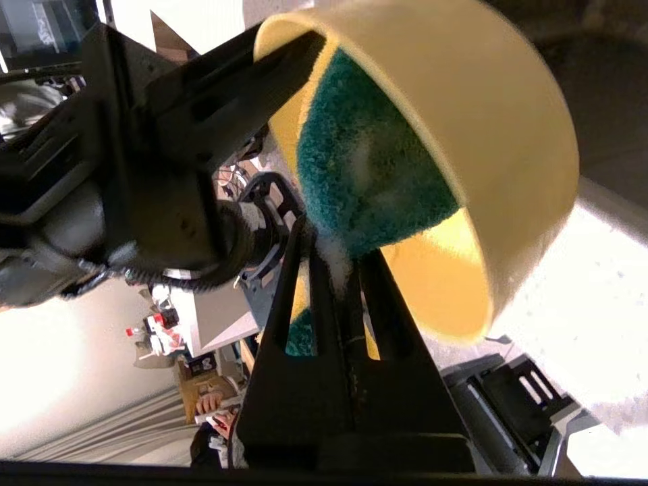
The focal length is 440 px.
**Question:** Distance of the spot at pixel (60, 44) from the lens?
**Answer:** 108.8 centimetres

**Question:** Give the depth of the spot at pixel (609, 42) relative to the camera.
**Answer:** 36.1 centimetres

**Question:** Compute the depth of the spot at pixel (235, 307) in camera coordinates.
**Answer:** 166.2 centimetres

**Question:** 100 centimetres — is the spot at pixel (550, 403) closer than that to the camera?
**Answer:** Yes

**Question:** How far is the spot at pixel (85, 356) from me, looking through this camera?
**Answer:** 379.5 centimetres

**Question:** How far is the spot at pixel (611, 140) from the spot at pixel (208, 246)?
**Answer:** 22.4 centimetres

